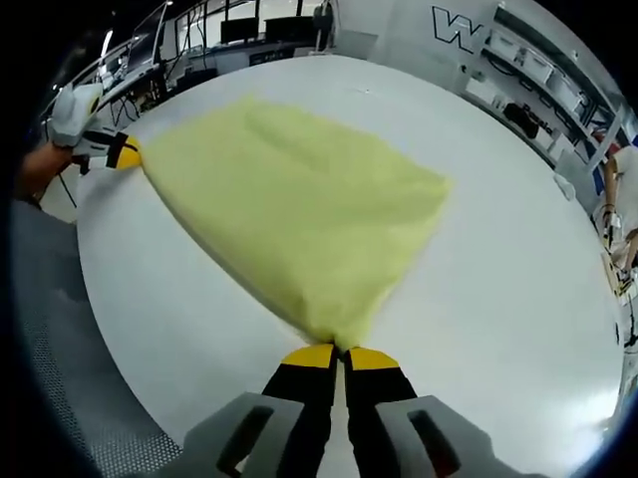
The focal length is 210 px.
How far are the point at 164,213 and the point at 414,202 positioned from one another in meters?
0.235

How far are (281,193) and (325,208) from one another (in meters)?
0.041

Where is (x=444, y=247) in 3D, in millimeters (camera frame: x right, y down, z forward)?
(99, -2, 166)

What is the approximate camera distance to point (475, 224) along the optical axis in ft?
0.616

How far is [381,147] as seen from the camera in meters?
0.222

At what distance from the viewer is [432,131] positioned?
0.958 feet

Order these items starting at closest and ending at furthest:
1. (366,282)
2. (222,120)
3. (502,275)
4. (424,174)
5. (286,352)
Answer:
(286,352) < (366,282) < (502,275) < (424,174) < (222,120)

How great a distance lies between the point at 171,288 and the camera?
12.0 cm

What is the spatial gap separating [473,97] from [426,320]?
2.019 metres

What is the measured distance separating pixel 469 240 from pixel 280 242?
0.173 meters

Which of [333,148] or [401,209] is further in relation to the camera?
[333,148]

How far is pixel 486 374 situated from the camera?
4.33 inches

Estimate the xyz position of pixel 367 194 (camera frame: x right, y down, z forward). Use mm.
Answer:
(32, -49, 179)

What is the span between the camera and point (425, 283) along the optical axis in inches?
5.75

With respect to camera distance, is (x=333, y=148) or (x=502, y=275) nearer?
(x=502, y=275)

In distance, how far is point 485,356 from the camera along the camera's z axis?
0.388ft

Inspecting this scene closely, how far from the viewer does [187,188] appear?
6.58 inches

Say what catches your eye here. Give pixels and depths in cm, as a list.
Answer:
- table (508, 299): 14.6 cm
- garment (299, 214): 16.2 cm
